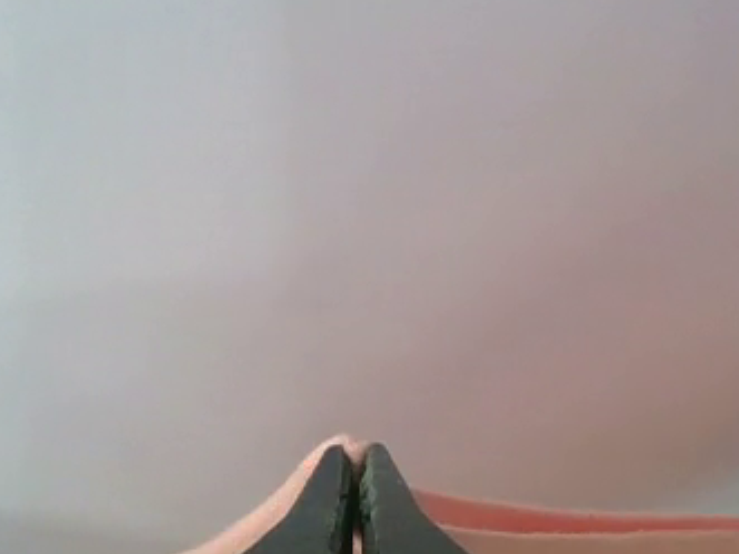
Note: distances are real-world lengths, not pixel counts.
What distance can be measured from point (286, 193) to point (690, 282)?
27.3 cm

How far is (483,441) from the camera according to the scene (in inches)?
27.19

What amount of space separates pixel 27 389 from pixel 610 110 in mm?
470

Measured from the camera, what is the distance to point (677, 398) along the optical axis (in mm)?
650

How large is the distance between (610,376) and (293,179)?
11.05 inches

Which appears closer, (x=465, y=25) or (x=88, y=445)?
(x=465, y=25)

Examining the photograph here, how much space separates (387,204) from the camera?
543 mm

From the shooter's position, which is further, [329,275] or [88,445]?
[88,445]

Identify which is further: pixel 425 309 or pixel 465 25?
pixel 425 309

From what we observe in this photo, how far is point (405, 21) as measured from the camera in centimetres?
46.8

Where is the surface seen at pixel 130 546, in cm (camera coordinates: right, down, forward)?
(-22.8, 25.7, 80.5)

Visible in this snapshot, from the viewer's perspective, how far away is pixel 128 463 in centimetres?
72.1

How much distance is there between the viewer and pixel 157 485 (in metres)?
0.74

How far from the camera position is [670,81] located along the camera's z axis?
19.15 inches

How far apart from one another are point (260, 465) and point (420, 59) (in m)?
0.38

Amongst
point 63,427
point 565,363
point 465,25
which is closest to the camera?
point 465,25

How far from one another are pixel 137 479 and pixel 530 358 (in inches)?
13.94

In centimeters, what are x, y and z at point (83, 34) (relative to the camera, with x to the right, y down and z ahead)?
(-15.4, -13.0, 47.7)

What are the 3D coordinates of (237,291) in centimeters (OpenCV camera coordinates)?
(-9.0, 1.1, 59.4)

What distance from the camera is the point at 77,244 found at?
0.57 meters

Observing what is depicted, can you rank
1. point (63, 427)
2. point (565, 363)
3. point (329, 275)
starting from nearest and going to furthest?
point (329, 275) < point (565, 363) < point (63, 427)

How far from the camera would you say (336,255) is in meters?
0.57

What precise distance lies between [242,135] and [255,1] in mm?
81
